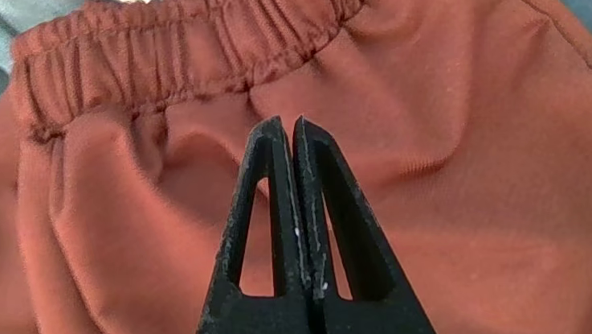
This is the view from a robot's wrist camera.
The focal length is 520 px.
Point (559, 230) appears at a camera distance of 19.2 cm.
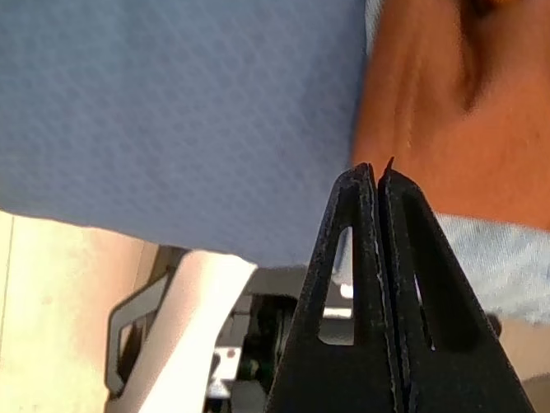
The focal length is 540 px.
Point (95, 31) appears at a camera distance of 22.3 cm.
